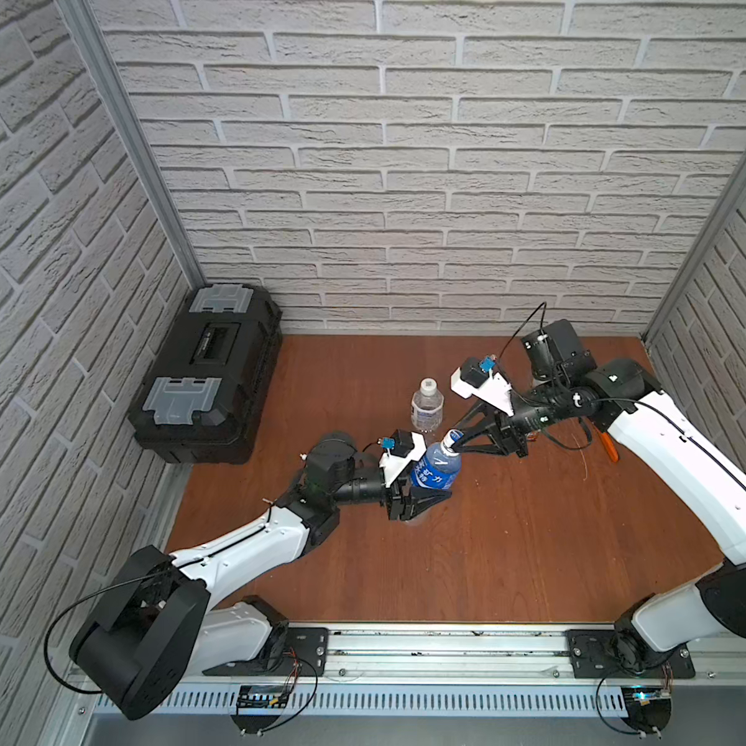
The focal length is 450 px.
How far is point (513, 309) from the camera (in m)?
1.213
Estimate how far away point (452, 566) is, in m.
0.851
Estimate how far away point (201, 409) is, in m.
0.848
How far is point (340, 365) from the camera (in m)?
1.158
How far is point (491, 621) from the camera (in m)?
0.796
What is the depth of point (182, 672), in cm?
45.0
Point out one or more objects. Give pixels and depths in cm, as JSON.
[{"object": "clear labelled standing bottle", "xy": [428, 408], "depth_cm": 87.1}, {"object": "aluminium base rail", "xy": [403, 669], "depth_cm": 76.1}, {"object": "black plastic toolbox", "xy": [202, 398], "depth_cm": 87.0}]
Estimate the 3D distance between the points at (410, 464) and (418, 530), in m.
0.284
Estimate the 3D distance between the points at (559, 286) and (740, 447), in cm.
53.6
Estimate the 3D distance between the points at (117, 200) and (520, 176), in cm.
78.2
